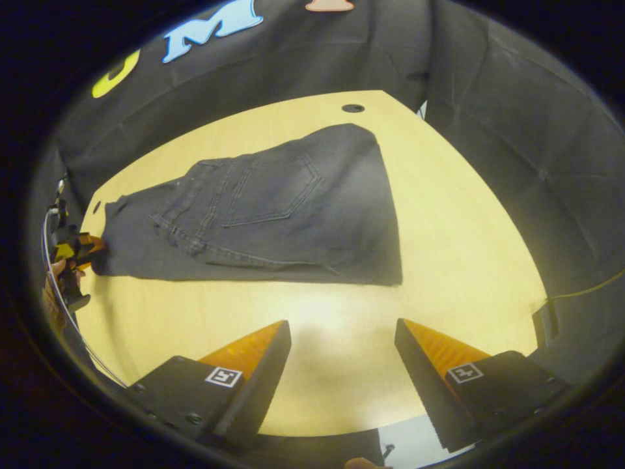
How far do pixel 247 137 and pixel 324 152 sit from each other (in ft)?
0.818

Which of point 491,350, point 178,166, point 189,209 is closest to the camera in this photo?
point 491,350

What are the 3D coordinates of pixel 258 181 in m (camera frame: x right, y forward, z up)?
(-0.075, 0.270, 0.081)

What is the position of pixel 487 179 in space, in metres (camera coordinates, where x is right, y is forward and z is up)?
(0.490, 0.422, 0.188)

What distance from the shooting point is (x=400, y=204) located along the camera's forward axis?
0.255 m

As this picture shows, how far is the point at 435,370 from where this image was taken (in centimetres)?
6.3

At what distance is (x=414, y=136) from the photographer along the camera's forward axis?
1.063 feet

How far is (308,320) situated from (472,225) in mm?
252

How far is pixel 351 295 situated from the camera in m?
0.212

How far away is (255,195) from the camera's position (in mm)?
261

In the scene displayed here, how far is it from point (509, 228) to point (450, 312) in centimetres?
17.9

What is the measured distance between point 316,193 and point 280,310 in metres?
0.156

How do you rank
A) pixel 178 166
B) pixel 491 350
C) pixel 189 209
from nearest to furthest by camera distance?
pixel 491 350 < pixel 189 209 < pixel 178 166

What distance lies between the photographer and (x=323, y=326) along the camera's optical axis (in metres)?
0.201

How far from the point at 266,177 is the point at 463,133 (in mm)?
585

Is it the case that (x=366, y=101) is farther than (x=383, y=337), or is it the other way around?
(x=366, y=101)

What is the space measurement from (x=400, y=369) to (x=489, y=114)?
0.640 metres

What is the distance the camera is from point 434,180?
0.266 m

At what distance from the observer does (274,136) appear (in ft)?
1.254

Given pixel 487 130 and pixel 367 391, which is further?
pixel 487 130

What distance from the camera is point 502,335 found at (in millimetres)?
145

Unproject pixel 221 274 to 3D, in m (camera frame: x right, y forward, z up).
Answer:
(-0.117, 0.244, -0.056)

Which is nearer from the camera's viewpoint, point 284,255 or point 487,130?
point 284,255
